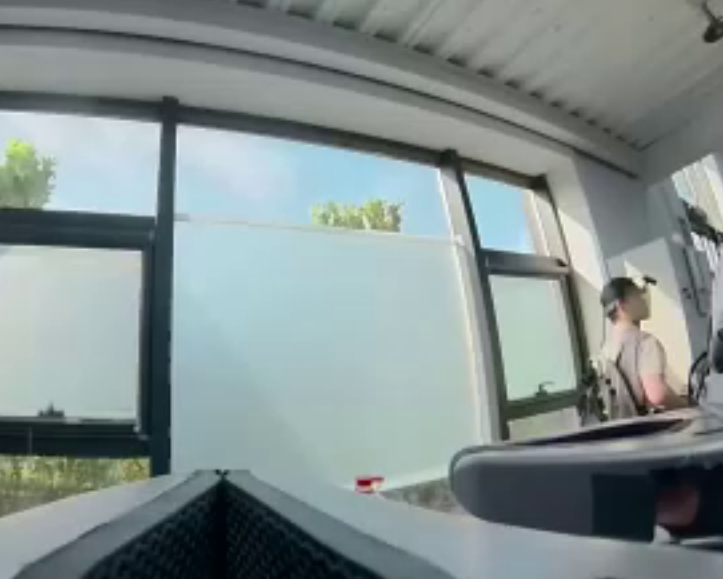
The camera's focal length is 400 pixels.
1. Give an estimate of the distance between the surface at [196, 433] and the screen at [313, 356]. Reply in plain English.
Between the surface at [196, 433] and the screen at [313, 356], the distance is 0.61 metres.
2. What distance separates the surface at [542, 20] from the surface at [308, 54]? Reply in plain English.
The surface at [542, 20] and the surface at [308, 54] are 1.35 metres apart.
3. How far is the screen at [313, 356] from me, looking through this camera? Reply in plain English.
The camera is separated from the screen at [313, 356] by 1.78 metres.
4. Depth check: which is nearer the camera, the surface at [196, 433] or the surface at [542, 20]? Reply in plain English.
Of the surface at [196, 433] and the surface at [542, 20], the lower depth value goes to the surface at [196, 433].
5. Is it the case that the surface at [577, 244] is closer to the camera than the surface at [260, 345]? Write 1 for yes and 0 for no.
0
